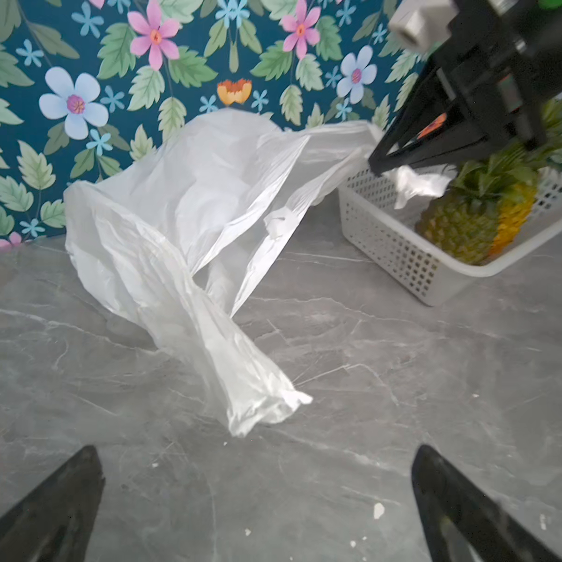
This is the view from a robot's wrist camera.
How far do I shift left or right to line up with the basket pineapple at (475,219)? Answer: Right by 0.269 m.
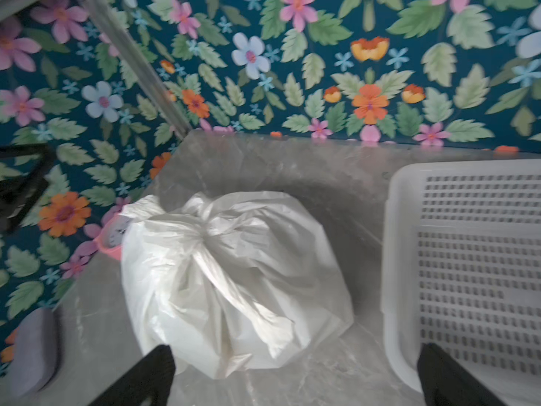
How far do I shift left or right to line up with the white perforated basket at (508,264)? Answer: Right by 0.301 m.
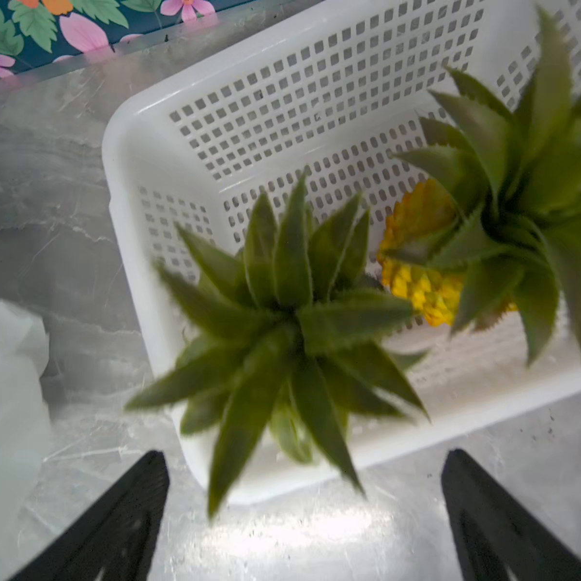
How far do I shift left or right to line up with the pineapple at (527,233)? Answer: Right by 0.082 m.
